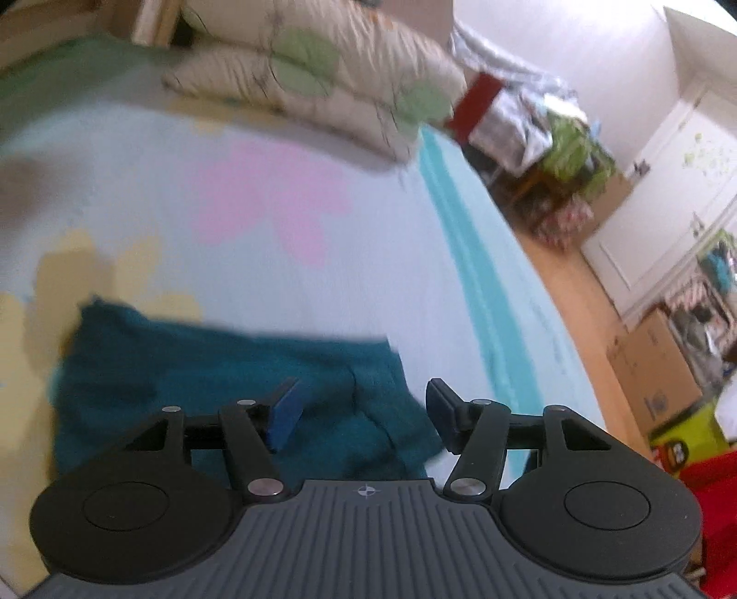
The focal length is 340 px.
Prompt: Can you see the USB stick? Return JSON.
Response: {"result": false}

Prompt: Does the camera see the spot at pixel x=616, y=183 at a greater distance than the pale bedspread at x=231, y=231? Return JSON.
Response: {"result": true}

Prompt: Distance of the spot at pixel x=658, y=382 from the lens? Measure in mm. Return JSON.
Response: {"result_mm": 1232}

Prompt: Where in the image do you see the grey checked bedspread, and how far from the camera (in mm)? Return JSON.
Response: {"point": null, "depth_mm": null}

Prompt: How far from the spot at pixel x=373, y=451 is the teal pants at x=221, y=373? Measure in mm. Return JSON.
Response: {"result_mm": 144}

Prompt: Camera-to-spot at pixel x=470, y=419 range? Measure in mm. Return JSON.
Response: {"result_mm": 99}

